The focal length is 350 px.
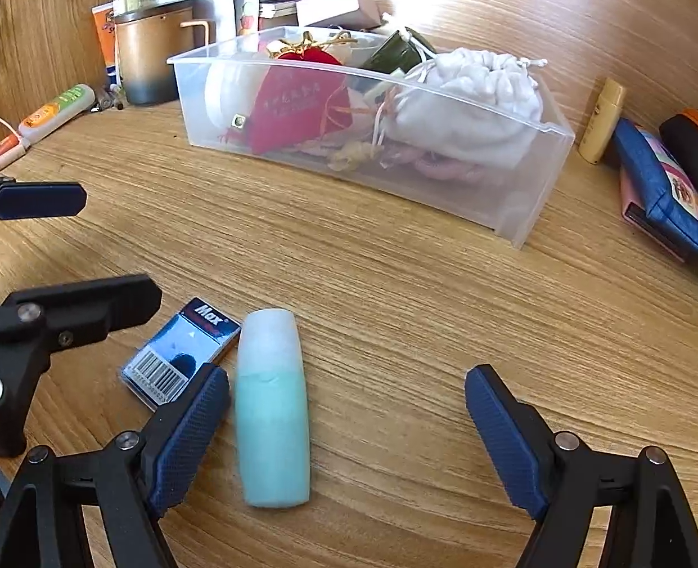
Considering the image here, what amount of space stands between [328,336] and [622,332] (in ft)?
0.545

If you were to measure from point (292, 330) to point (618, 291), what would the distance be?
20.1 cm

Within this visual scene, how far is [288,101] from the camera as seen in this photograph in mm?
181

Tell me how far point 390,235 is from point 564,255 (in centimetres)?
11.6

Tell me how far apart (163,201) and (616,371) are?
275 mm

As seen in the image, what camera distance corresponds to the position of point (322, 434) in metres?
0.112

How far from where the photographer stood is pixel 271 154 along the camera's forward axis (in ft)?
0.713

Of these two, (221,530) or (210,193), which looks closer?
(221,530)

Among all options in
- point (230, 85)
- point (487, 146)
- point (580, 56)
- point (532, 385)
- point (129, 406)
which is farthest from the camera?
point (580, 56)

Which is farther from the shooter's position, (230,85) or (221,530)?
(230,85)

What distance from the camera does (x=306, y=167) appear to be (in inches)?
8.49

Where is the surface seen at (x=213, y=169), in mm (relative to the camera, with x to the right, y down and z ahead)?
(-92, -77, 214)

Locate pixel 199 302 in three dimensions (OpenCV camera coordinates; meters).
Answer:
(-0.062, 0.008, 0.135)

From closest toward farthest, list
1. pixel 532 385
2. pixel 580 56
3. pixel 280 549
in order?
pixel 280 549 < pixel 532 385 < pixel 580 56

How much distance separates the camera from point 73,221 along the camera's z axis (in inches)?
6.77

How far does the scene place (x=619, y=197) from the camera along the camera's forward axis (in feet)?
0.867

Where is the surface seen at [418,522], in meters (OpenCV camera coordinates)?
(0.023, 0.078, 0.093)

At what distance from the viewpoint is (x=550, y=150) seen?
0.140 metres

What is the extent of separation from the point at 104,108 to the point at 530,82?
43.0 centimetres

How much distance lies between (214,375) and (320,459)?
0.147 feet

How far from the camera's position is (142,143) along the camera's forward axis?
24.0cm

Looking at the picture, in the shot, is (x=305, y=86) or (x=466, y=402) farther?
(x=305, y=86)

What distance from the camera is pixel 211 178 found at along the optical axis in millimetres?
208
